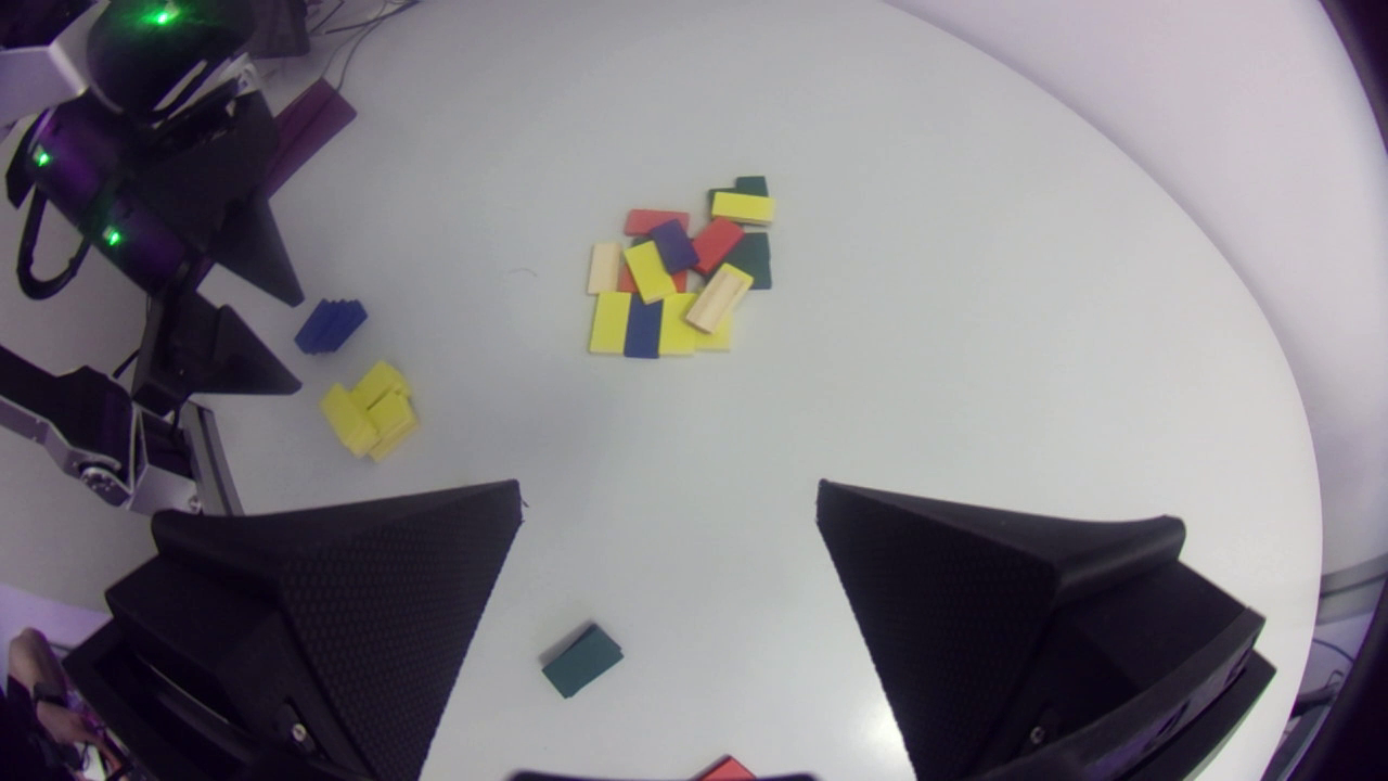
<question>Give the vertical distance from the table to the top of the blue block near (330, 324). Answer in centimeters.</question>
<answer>approximately 3.1 cm</answer>
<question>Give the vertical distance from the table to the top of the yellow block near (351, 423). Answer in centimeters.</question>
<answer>approximately 3.9 cm</answer>
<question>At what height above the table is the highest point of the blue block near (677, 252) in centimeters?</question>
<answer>approximately 1.7 cm</answer>
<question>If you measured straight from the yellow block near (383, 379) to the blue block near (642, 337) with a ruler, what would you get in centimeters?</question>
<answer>approximately 17.4 cm</answer>
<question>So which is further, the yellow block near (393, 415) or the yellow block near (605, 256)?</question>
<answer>the yellow block near (605, 256)</answer>
